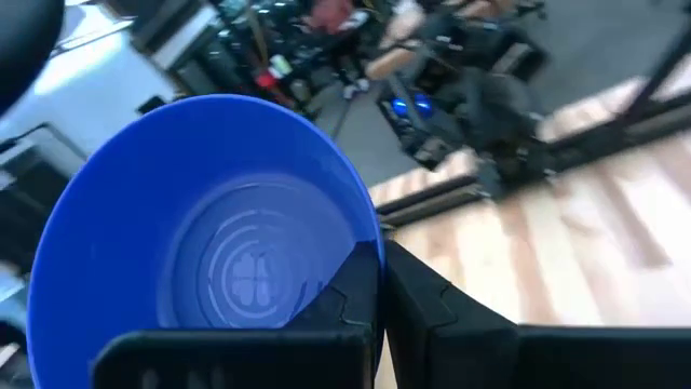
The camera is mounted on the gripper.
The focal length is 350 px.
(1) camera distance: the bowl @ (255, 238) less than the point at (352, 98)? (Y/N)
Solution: Y.
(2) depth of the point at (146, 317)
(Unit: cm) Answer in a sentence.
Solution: The point at (146, 317) has a depth from the camera of 14.6 centimetres.
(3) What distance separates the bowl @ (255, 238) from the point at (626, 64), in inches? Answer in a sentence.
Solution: The vector from the bowl @ (255, 238) to the point at (626, 64) has a length of 114.4 inches.
